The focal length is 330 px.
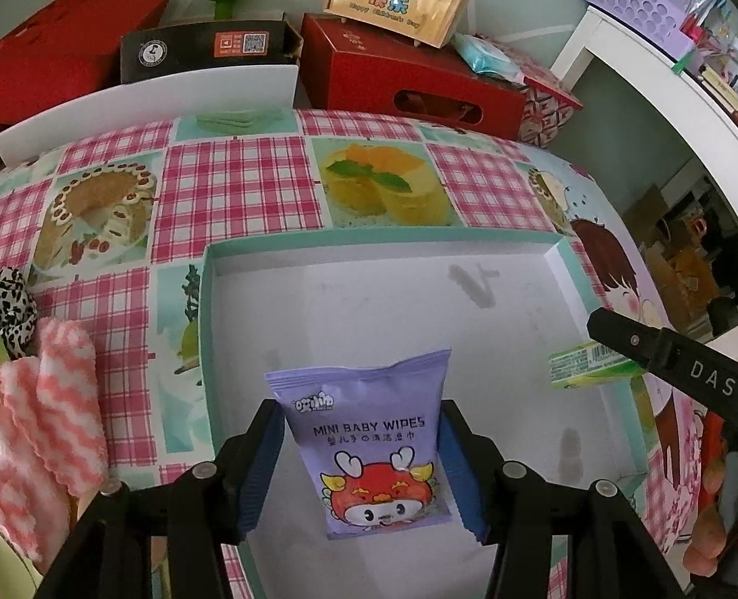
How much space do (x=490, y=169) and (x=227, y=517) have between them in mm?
370

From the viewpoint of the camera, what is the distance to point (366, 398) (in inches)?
4.12

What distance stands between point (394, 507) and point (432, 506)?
0.59 inches

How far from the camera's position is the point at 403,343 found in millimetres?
199

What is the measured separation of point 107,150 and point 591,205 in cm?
56.1

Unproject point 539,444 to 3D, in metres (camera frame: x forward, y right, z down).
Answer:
(0.190, 0.119, 0.098)

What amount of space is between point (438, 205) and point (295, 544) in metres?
0.27

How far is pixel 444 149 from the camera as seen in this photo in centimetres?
31.5

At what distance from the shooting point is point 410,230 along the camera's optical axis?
211 mm

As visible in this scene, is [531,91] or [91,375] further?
[531,91]

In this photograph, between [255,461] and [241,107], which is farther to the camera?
[241,107]

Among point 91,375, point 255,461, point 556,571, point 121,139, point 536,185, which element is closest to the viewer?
point 255,461

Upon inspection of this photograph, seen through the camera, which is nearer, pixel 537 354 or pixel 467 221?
pixel 537 354

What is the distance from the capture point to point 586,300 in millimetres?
245

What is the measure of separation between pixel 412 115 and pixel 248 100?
0.718ft

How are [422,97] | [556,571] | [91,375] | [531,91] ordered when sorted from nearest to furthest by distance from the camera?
[91,375]
[556,571]
[422,97]
[531,91]

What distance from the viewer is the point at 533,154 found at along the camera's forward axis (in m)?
0.39

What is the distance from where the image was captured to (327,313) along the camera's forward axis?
19.5 cm

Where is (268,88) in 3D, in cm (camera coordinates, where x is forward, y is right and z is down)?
(29.2, -10.5, -23.1)

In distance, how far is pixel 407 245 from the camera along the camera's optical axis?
221 mm

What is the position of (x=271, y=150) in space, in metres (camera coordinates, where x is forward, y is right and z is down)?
(0.250, -0.081, -0.127)

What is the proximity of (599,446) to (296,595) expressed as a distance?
0.25m

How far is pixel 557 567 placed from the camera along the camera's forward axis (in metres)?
0.15
